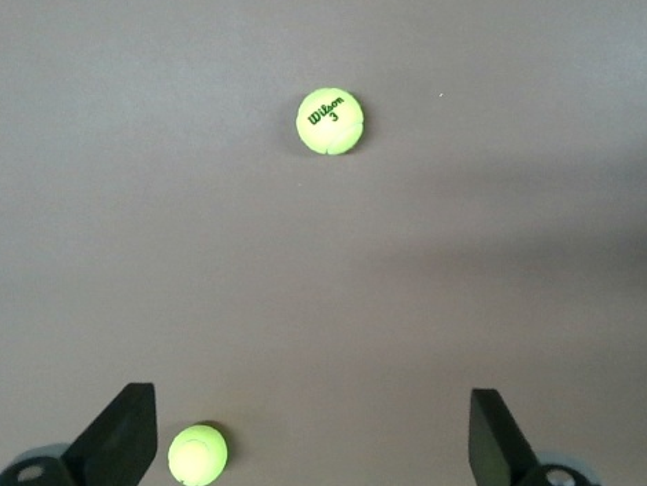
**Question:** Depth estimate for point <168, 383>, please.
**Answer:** It's roughly 66.8 centimetres from the lens.

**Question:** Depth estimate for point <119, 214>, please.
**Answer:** It's roughly 62.7 centimetres from the lens.

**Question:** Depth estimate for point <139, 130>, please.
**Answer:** It's roughly 60.4 centimetres from the lens.

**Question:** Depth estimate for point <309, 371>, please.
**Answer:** It's roughly 65.0 centimetres from the lens.

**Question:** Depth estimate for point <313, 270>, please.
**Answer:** It's roughly 62.2 centimetres from the lens.

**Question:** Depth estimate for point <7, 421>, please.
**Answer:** It's roughly 69.8 centimetres from the lens.

